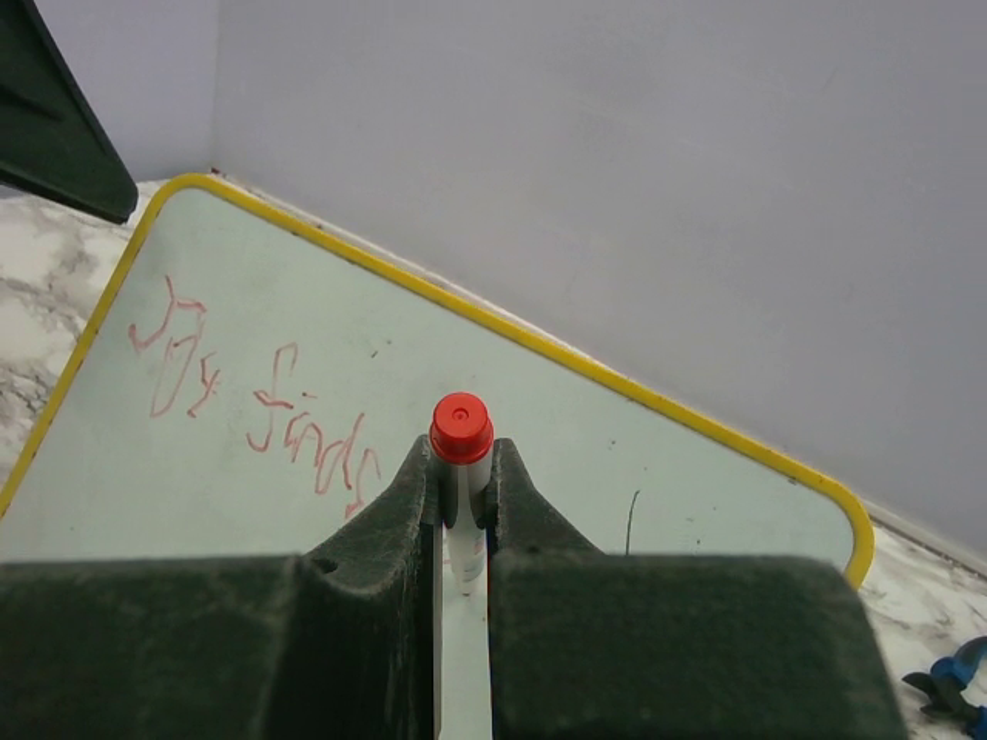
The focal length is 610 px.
1. Can you tell how far the red marker cap is from the camera? (in inches) Number only.
3.9
2. The red marker cap: how wide? (in inches) Number only.
0.4
3. How far is the whiteboard from where the picture was taken? (in inches) Number only.
9.2
